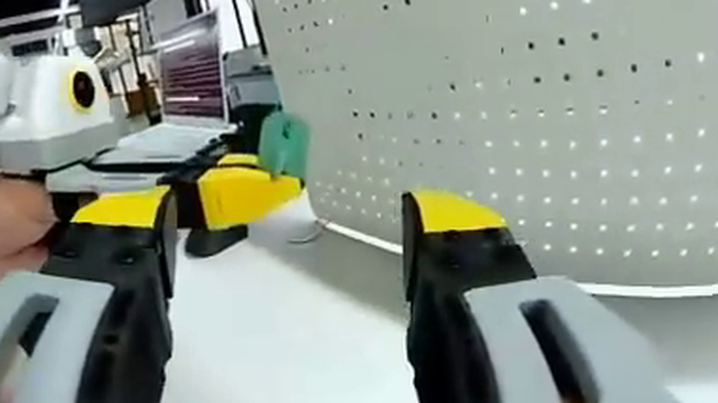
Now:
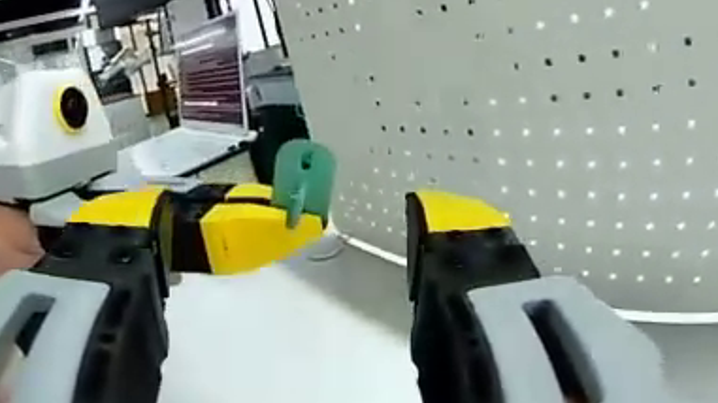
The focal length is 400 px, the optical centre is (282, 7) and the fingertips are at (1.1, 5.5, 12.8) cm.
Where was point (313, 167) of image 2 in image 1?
[291, 136]
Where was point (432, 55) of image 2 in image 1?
[410, 44]
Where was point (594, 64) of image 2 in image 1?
[572, 48]
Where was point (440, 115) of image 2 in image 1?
[420, 101]
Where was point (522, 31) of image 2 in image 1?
[500, 19]
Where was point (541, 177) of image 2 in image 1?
[525, 158]
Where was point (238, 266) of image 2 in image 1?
[229, 221]
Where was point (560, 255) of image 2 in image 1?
[547, 232]
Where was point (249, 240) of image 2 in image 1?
[239, 196]
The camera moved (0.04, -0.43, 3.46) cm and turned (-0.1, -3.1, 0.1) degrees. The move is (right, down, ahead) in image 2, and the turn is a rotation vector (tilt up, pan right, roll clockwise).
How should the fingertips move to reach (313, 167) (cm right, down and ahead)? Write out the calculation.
Match in image 1: (291, 136)
Lens distortion: too large to triangulate
Depth by eye ≈ 15.4 cm
Right of the camera ≈ 1.2 cm
Down from the camera ≈ 6.5 cm
Offset = (right, down, depth) − fingertips = (1.2, 6.5, 15.4) − (1.1, 5.5, 12.8) = (0.1, 1.0, 2.6) cm
Between the fingers? no
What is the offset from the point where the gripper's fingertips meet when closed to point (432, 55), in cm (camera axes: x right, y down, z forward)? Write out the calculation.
Match in image 1: (410, 44)
Lens distortion: too large to triangulate
Depth by eye ≈ 30.8 cm
Right of the camera ≈ 12.2 cm
Down from the camera ≈ 3.9 cm
Offset = (right, down, depth) − fingertips = (12.2, 3.9, 30.8) − (1.1, 5.5, 12.8) = (11.1, -1.6, 18.0) cm
Between the fingers? no
